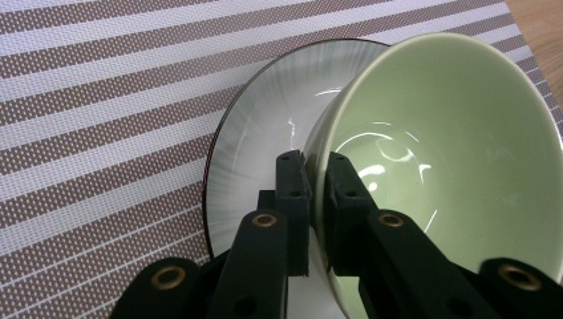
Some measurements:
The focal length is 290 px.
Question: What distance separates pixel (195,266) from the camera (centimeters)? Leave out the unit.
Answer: 6.2

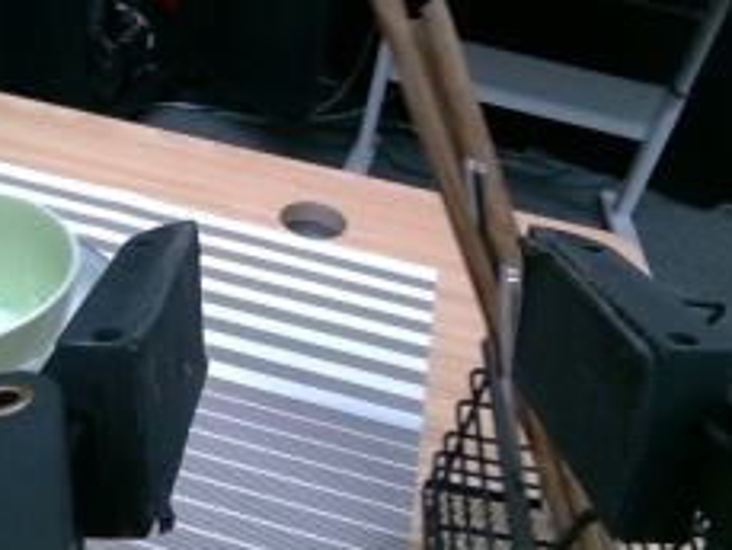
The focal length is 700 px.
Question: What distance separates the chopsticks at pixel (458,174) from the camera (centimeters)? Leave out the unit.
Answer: 20.8

